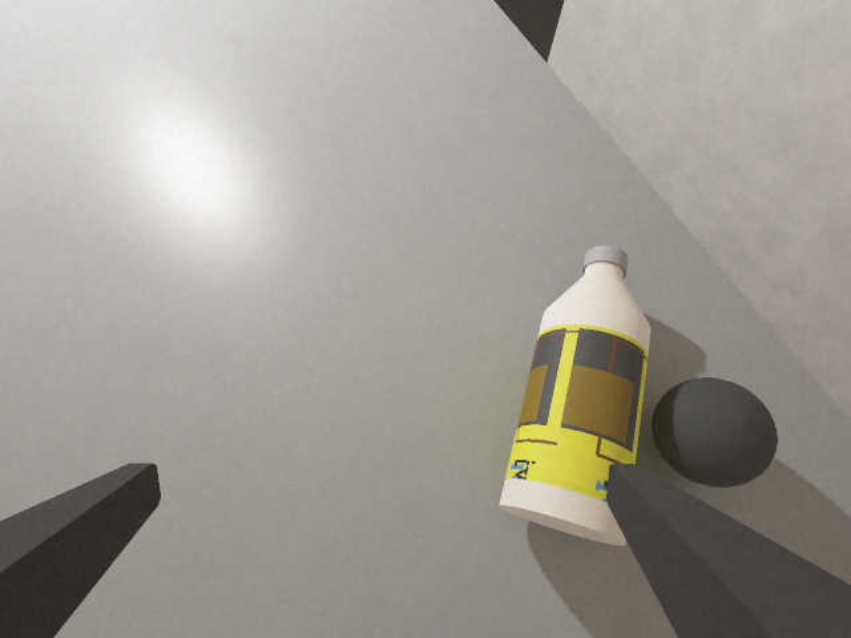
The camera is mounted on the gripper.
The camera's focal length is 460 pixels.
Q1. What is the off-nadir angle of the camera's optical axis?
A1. roughly 25 degrees

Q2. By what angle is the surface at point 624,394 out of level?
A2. roughly 25 degrees

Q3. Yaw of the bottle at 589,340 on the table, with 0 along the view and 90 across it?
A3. roughly 16 degrees

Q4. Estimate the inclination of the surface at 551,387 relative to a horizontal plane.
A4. roughly 46 degrees

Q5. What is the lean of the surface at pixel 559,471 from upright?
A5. roughly 67 degrees

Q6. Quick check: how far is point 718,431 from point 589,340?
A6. roughly 3 inches

